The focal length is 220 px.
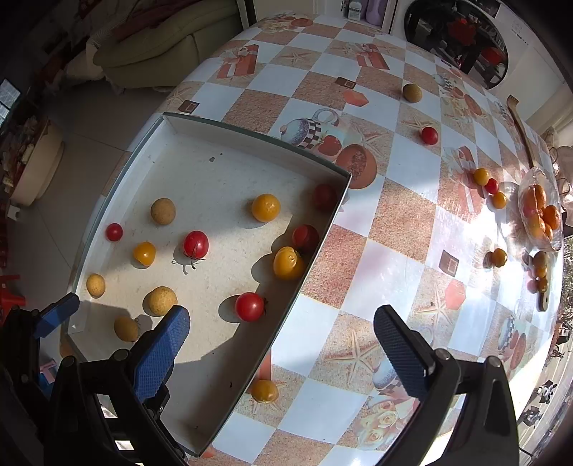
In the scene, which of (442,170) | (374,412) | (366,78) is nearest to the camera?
(374,412)

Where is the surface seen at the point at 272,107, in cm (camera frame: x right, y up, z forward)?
(-1.0, 15.7, 21.9)

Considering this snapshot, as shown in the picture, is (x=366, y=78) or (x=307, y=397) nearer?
(x=307, y=397)

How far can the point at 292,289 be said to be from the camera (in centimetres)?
17.5

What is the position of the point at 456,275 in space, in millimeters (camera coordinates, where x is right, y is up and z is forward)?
(177, -30, 168)

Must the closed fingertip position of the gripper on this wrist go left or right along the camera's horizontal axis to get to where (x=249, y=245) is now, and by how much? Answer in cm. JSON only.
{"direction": "left", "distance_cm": 2.8}

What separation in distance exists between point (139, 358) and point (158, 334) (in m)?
0.017

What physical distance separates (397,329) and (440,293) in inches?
5.25

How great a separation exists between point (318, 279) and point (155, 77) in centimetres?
129.1

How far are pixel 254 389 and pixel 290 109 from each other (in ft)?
0.920

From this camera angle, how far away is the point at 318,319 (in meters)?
0.174

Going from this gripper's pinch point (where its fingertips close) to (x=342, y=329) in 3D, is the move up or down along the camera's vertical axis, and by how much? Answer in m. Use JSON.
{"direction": "down", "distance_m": 0.034}

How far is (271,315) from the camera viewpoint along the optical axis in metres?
0.174

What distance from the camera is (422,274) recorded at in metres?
0.172

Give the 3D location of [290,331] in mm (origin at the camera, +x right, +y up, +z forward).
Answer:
(8, -72, 174)

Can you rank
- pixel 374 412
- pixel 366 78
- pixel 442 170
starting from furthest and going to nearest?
pixel 366 78 → pixel 442 170 → pixel 374 412

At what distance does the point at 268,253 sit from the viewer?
18.4cm

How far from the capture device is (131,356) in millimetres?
63

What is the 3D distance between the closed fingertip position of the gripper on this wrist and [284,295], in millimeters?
47

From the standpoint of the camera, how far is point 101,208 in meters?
0.169

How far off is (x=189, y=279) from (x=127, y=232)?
3.83 inches

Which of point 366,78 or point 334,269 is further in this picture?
point 366,78

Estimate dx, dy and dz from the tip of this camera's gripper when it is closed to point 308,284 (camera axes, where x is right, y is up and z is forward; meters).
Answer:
(0.022, 0.004, 0.052)

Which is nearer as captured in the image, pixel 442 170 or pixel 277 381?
pixel 277 381

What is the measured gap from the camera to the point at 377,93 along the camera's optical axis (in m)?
0.215

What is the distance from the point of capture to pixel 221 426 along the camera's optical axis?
0.127m

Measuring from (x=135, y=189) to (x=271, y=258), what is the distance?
17.5cm
